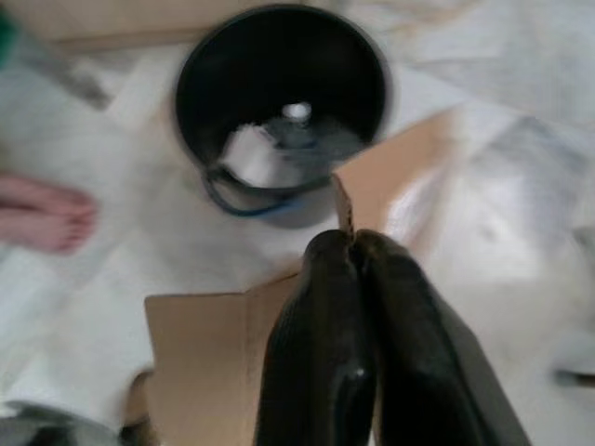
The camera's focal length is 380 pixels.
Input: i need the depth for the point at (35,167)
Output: 33.1 inches.
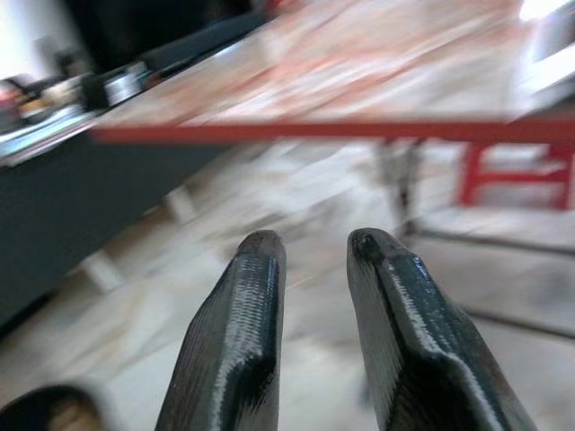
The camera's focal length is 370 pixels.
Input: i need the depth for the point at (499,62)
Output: 11.4 inches.
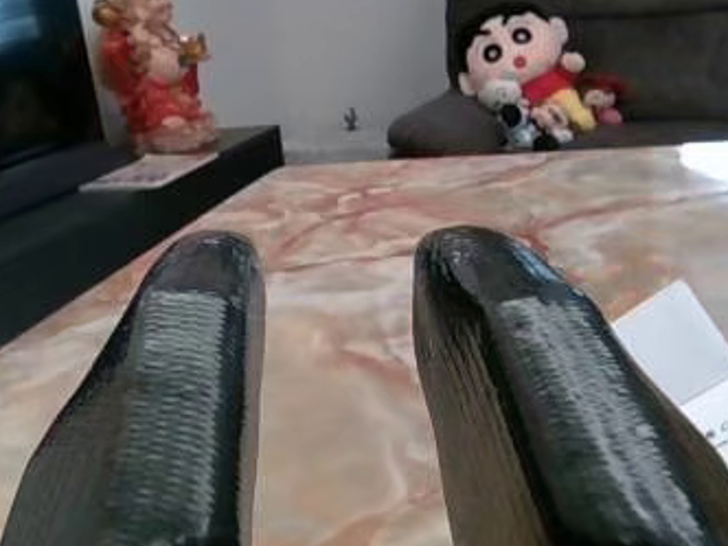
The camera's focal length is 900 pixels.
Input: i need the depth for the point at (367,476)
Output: 16.8 inches.
